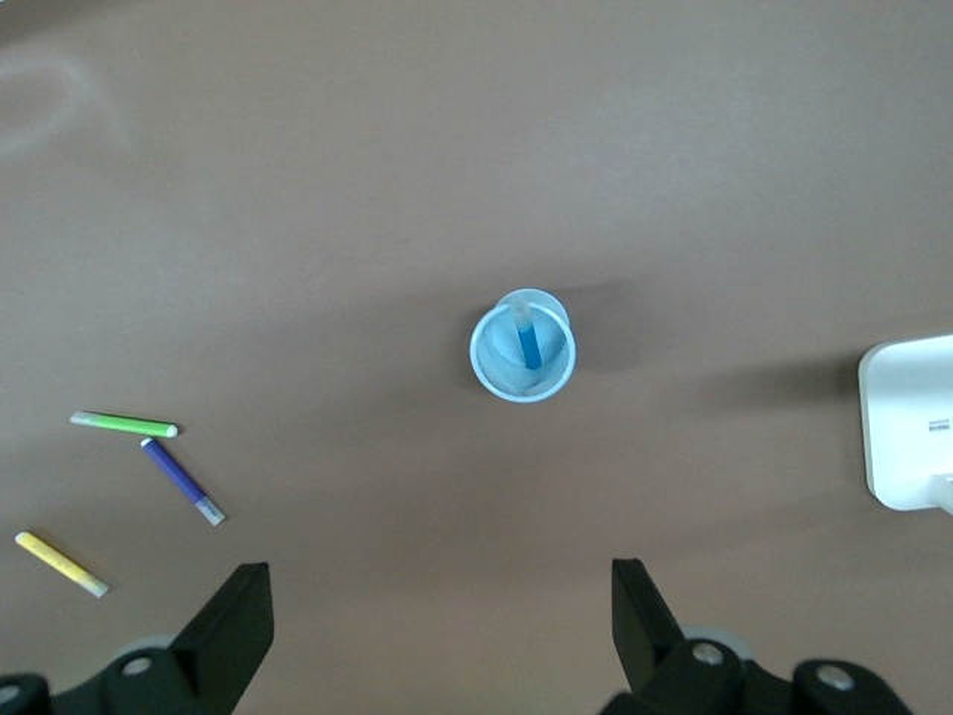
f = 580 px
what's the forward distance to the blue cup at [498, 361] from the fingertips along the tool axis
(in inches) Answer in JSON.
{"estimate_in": 16.2}
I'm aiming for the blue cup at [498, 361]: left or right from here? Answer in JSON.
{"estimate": "right"}
